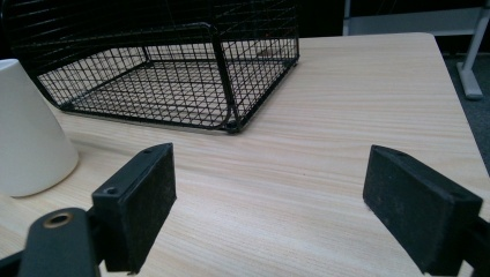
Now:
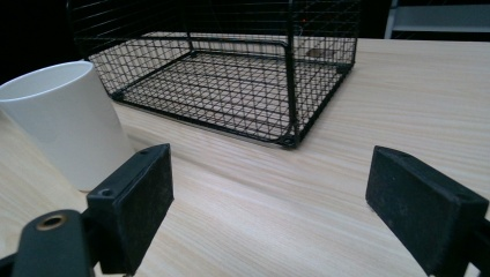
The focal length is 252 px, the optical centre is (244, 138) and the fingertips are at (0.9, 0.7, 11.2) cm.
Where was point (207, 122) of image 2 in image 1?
[154, 120]
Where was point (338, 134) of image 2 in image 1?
[281, 117]
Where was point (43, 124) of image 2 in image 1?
out of view
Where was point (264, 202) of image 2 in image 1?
[205, 183]
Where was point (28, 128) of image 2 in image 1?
out of view
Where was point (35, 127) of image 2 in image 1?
out of view
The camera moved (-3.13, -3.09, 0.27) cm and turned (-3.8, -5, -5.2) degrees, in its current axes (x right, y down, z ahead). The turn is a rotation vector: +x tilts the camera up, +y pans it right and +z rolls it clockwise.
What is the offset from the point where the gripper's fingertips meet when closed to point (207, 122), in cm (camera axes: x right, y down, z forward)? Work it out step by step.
Same point in image 1: (154, 120)
Lens distortion: small
Without the rotation = (154, 120) rotated by (3.8, 5, 5.2) degrees = (180, 97)
Shift in x = 180 − 207 = -27 px
Pixels from centre = 180 − 244 = -64 px
Depth = (focal length × move right − pixels from centre × move ahead) / shift = (252 × (-3.13) − (-64) × 0.27) / (-27) = (-788.76 − (-17.28)) / (-27) = -771.48 / (-27) = 28.6 cm
Right of the camera = (x − centre x) × depth / focal length = (207 − 244) × 28.6 / 252 = -4.2 cm
Down from the camera = (y − centre y) × depth / focal length = (122 − 138) × 28.6 / 252 = -1.8 cm
From the fingertips = (right, down, depth) − fingertips = (-4.2, -1.8, 28.6) − (0.9, 0.7, 11.2) = (-5.1, -2.5, 17.4) cm
Between the fingers? no
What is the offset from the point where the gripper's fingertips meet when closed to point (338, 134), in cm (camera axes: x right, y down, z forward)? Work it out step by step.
Same point in image 1: (281, 117)
Lens distortion: small
Without the rotation = (281, 117) rotated by (3.8, 5, 5.2) degrees = (307, 104)
Shift in x = 307 − 338 = -31 px
Pixels from centre = 307 − 244 = 63 px
Depth = (focal length × move right − pixels from centre × move ahead) / shift = (252 × (-3.13) − 63 × 0.27) / (-31) = (-788.76 − 17.01) / (-31) = -805.77 / (-31) = 26.0 cm
Right of the camera = (x − centre x) × depth / focal length = (338 − 244) × 26.0 / 252 = 9.7 cm
Down from the camera = (y − centre y) × depth / focal length = (134 − 138) × 26.0 / 252 = -0.4 cm
From the fingertips = (right, down, depth) − fingertips = (9.7, -0.4, 26.0) − (0.9, 0.7, 11.2) = (8.8, -1.1, 14.8) cm
Between the fingers? no
